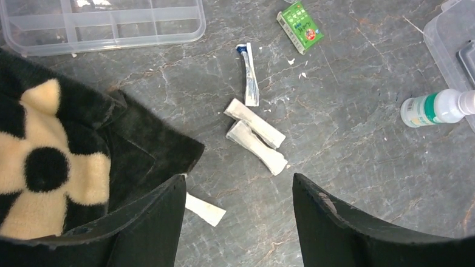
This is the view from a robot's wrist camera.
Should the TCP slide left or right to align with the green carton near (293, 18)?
right

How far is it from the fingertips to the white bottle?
32.9 centimetres

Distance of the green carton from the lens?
34.1 centimetres

